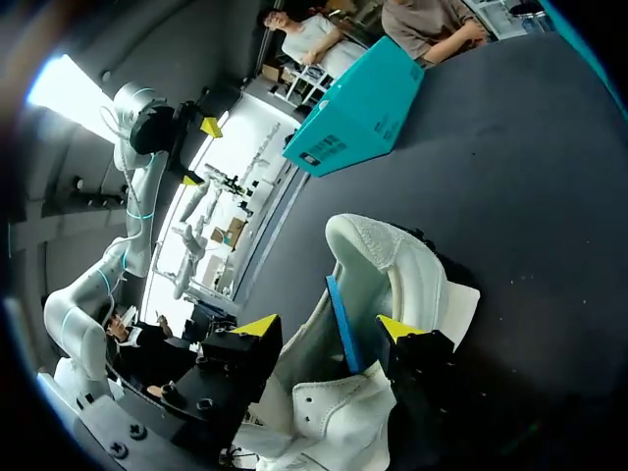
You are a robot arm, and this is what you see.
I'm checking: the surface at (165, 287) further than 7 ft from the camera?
yes
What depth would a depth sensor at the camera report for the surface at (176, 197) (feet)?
~11.9 ft
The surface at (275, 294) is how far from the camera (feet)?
~1.7 ft
